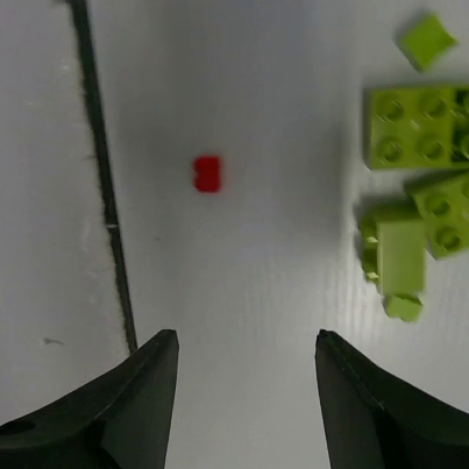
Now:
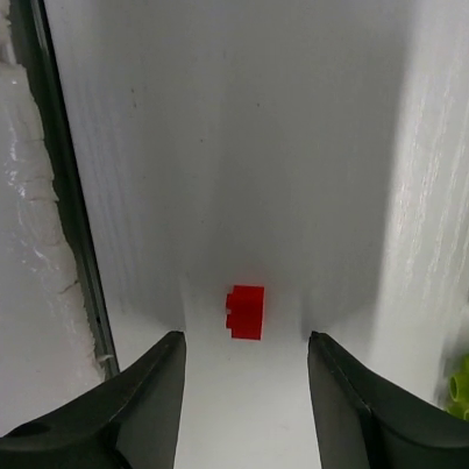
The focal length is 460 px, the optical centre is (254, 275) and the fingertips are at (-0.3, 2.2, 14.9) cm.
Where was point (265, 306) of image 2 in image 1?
[221, 169]
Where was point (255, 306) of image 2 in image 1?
[213, 168]
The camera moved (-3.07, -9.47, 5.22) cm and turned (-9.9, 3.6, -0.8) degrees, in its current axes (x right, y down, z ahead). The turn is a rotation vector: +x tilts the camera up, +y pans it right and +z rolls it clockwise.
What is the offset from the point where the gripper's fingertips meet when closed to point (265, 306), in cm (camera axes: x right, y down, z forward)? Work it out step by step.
In image 1: (221, 169)
Lens distortion: small
With the camera's turn undone = (221, 169) rotated by (9.9, -3.6, 0.8) degrees = (191, 79)
Disparity in y = 79 - 306 = -227 px
Pixels from centre = 79 - 275 = -196 px
Depth = (focal length * move down - pixels from centre * move ahead) / disparity = (460 * (-9.47) - (-196) * 5.22) / (-227) = (-4356.2 - (-1023.12)) / (-227) = -3333.08 / (-227) = 14.7 cm
Right of the camera = (x - centre x) * depth / focal length = (265 - 254) * 14.7 / 460 = 0.4 cm
Down from the camera = (y - centre y) * depth / focal length = (306 - 275) * 14.7 / 460 = 1.0 cm
From the fingertips = (right, down, depth) - fingertips = (0.4, 1.0, 14.7) - (-0.3, 2.2, 14.9) = (0.7, -1.2, -0.2) cm
Is that point where the fingertips would close? maybe
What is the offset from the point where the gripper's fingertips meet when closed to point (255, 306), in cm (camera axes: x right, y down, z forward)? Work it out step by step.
In image 1: (213, 168)
Lens distortion: small
With the camera's turn undone = (213, 168) rotated by (9.9, -3.6, 0.8) degrees = (183, 78)
Disparity in y = 78 - 306 = -228 px
Pixels from centre = 78 - 275 = -197 px
Depth = (focal length * move down - pixels from centre * move ahead) / disparity = (460 * (-9.47) - (-197) * 5.22) / (-228) = (-4356.2 - (-1028.34)) / (-228) = -3327.86 / (-228) = 14.6 cm
Right of the camera = (x - centre x) * depth / focal length = (255 - 254) * 14.6 / 460 = 0.0 cm
Down from the camera = (y - centre y) * depth / focal length = (306 - 275) * 14.6 / 460 = 1.0 cm
From the fingertips = (right, down, depth) - fingertips = (0.0, 1.0, 14.6) - (-0.3, 2.2, 14.9) = (0.3, -1.2, -0.3) cm
Is that point where the fingertips would close? maybe
